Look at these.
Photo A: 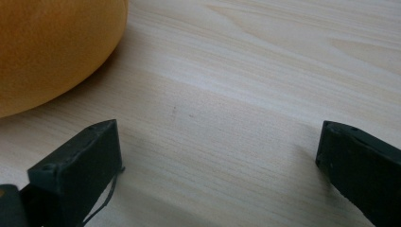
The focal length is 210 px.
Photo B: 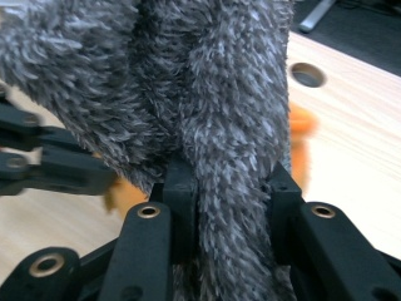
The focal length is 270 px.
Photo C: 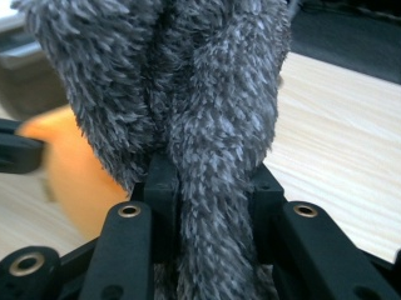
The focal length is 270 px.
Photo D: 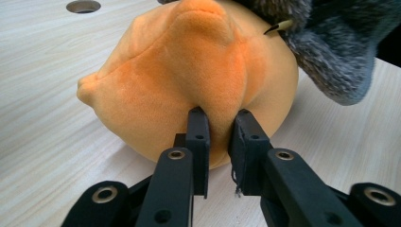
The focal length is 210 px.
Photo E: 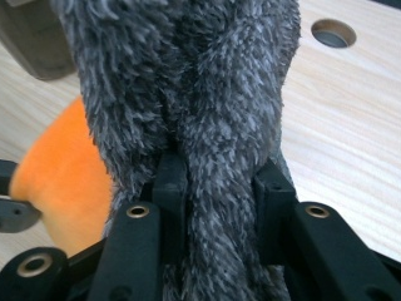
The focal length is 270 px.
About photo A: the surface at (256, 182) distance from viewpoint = 0.09m
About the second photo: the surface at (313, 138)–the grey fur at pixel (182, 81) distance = 0.26m
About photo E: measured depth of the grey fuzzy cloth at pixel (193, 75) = 0.08m
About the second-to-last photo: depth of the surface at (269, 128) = 0.14m
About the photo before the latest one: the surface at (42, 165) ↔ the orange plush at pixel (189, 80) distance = 0.14m
